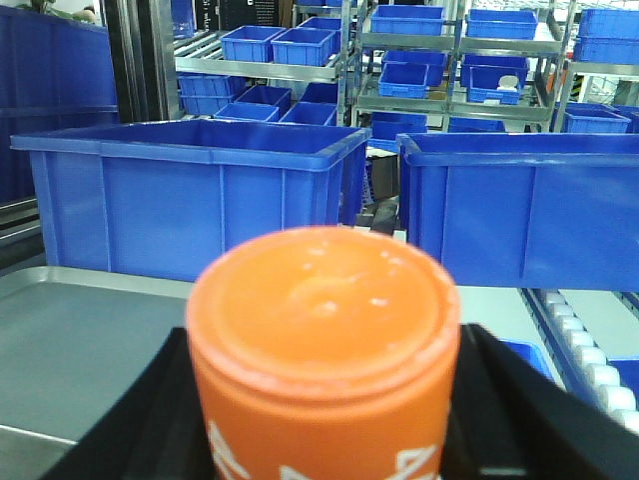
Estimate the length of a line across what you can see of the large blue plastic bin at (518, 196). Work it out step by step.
True span ≈ 21.2 cm
Edge pixels: (518, 135), (518, 286)
Span in pixels = 286 − 135 = 151 px
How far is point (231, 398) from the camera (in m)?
0.073
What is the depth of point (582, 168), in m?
0.579
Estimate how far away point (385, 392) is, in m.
0.069
